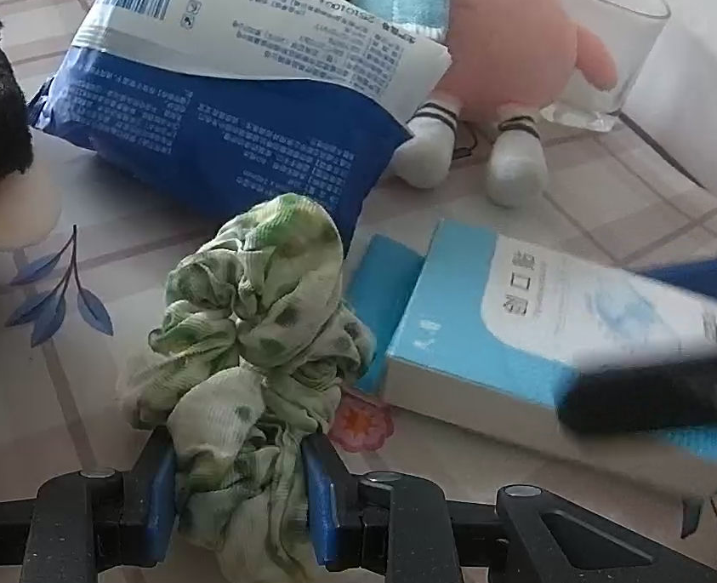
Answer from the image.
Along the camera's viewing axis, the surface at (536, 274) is 198 mm out.
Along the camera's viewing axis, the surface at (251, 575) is 121 mm out.
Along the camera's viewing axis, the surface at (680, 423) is 133 mm out.
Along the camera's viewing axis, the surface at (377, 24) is 198 mm out.
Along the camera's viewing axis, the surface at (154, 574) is 136 mm out.
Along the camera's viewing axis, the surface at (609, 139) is 326 mm out.
